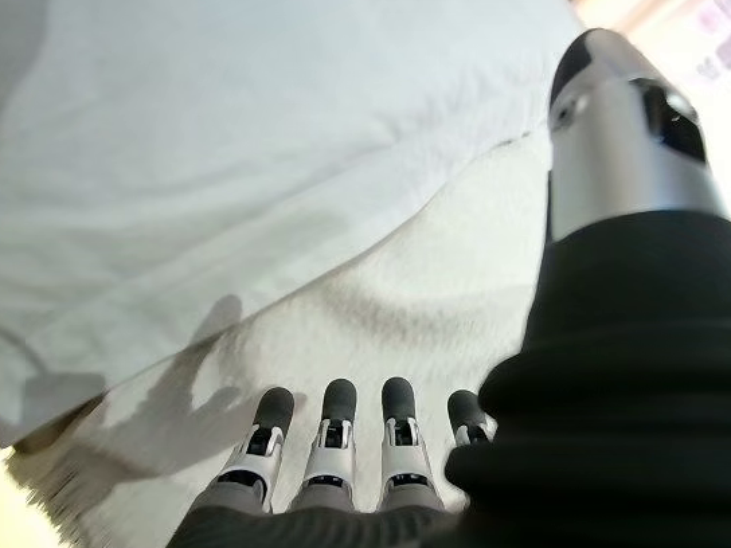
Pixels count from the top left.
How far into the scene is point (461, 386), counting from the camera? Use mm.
249 millimeters
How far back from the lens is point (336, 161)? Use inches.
9.8 inches
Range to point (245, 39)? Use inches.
9.8 inches
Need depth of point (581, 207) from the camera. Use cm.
6.3 centimeters
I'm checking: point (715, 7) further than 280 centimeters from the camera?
no
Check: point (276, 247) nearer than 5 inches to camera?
no
